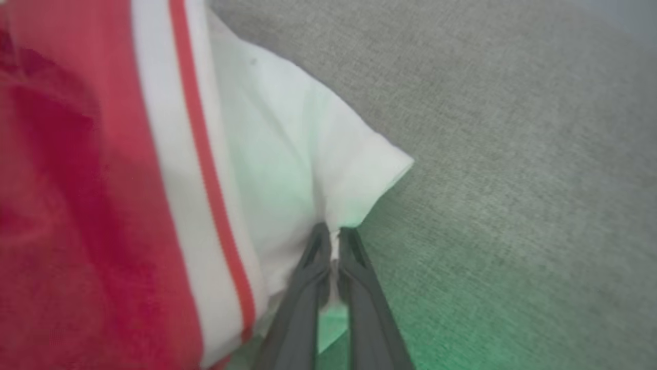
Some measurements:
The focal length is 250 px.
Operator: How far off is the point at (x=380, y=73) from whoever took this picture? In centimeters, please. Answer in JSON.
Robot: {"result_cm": 12.0}
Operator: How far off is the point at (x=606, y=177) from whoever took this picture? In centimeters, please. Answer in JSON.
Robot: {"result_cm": 9.8}
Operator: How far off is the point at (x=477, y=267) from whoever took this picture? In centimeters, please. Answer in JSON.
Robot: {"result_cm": 9.6}
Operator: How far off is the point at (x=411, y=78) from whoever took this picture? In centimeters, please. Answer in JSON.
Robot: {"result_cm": 11.8}
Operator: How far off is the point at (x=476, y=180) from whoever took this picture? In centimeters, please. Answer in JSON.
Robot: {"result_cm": 10.3}
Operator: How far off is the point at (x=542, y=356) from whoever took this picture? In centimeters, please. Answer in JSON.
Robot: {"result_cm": 8.6}
